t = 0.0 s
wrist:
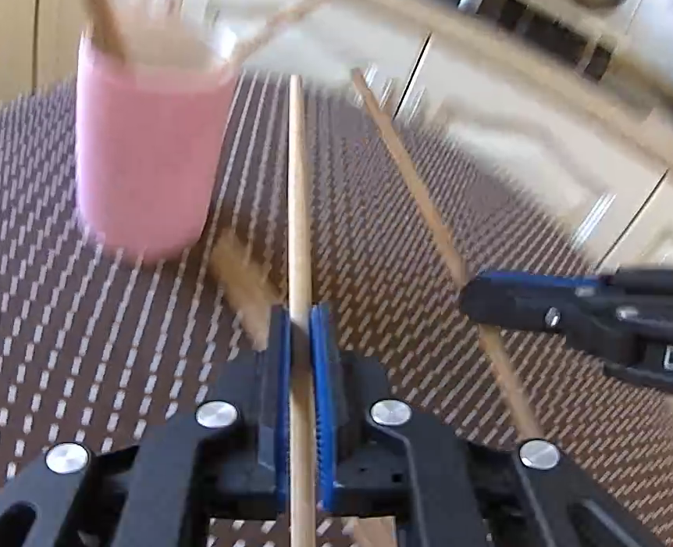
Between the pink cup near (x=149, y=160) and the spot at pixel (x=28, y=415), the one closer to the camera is the spot at pixel (x=28, y=415).
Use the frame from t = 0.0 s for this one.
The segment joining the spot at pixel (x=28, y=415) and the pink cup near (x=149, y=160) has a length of 0.134 metres.
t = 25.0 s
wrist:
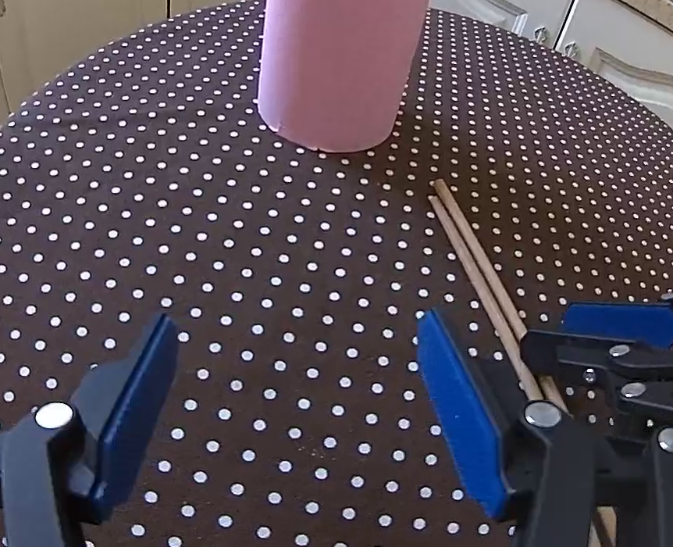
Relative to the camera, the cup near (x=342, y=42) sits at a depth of 0.195 metres.
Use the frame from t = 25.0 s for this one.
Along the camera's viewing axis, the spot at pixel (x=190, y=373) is 0.162 metres out.
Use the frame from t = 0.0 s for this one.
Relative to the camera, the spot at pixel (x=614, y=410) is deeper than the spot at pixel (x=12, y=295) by 0.092 metres.
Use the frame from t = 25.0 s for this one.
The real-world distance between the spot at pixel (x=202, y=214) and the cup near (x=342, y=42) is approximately 0.099 metres.
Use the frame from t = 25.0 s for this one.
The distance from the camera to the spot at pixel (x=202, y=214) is 0.205 metres.
